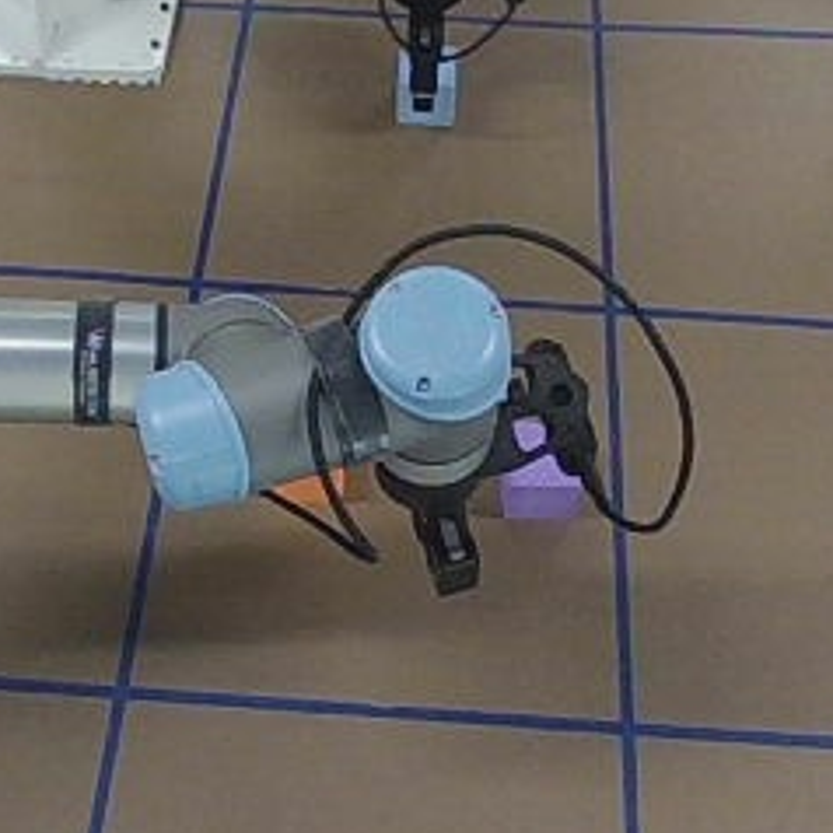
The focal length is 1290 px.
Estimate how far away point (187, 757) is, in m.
0.991
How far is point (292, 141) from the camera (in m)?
1.356
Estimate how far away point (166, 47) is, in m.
1.423
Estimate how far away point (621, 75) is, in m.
1.412
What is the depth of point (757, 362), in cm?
120.1
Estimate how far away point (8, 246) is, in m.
1.275
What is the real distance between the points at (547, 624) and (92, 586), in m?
0.376
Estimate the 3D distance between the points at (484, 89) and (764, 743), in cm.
72.7
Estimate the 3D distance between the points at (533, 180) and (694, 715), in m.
0.560
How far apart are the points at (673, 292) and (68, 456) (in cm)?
58.9
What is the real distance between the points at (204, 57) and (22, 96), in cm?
20.2
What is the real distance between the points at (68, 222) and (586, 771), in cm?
71.5
